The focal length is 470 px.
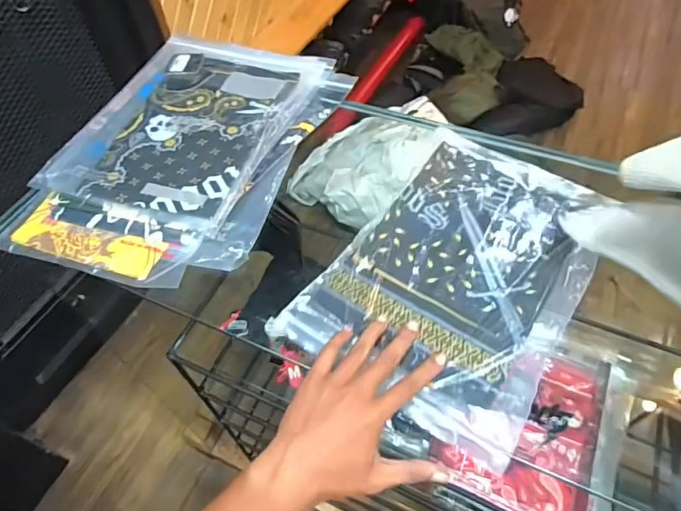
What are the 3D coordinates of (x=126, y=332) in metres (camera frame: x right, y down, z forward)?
(-0.781, 0.279, 1.702)

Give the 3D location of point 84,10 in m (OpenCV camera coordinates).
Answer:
(-0.638, -0.610, 1.149)

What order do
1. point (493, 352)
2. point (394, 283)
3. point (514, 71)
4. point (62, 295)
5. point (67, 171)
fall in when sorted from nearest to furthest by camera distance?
point (493, 352), point (394, 283), point (67, 171), point (62, 295), point (514, 71)

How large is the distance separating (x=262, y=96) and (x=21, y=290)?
1091 millimetres

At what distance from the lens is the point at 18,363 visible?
1390mm

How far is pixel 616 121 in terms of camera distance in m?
2.312

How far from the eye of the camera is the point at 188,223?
54.3 cm

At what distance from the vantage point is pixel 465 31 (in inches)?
89.47

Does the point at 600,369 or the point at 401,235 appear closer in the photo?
the point at 401,235

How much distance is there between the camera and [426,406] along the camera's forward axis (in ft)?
1.422

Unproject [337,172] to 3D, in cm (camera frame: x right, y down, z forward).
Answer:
(-1.0, -32.0, 181.2)

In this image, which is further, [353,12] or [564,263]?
[353,12]

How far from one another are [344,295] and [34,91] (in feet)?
3.559

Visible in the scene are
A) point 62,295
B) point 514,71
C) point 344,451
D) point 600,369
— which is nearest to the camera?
point 344,451

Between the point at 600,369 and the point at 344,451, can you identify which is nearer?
the point at 344,451

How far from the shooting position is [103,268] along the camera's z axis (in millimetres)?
538

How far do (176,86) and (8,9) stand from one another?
681mm

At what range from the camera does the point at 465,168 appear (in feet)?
1.947

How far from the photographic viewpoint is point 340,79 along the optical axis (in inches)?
27.52

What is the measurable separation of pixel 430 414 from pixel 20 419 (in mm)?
1590

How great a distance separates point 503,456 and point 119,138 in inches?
23.14

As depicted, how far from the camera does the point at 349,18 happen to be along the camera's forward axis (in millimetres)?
2192

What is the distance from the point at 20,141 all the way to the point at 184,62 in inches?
28.14
